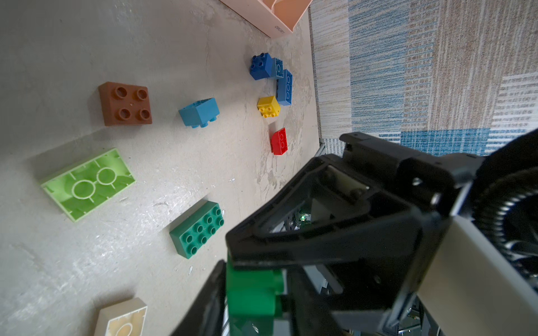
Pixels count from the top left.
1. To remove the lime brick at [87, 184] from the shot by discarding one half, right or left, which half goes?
left
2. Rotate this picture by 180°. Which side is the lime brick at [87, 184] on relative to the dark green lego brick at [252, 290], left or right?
right
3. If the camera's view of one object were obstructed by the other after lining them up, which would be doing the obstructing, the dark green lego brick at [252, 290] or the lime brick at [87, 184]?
the dark green lego brick
